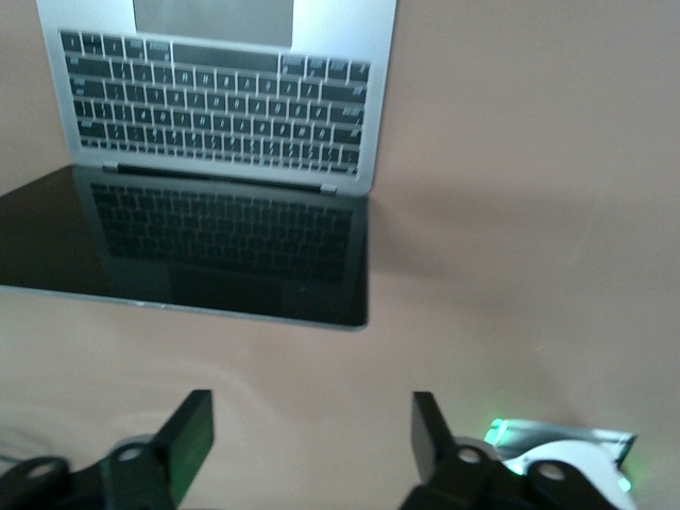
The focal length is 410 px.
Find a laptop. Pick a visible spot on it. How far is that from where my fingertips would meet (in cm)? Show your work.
Where the fingertips would meet: at (315, 406), depth ≈ 16.4 cm
Laptop: at (220, 119), depth ≈ 38.4 cm
Ahead = object depth - fingertip depth = 38.4 - 16.4 = 22.0 cm
Right of the fingertips ≈ -10.4 cm
Down from the fingertips ≈ -18.8 cm
Distance = √(ahead² + right² + down²) = √(22.0² + (-10.4)² + (-18.8)²) = 30.8 cm
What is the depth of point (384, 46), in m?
0.352
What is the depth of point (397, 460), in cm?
58.6
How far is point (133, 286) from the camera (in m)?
0.247
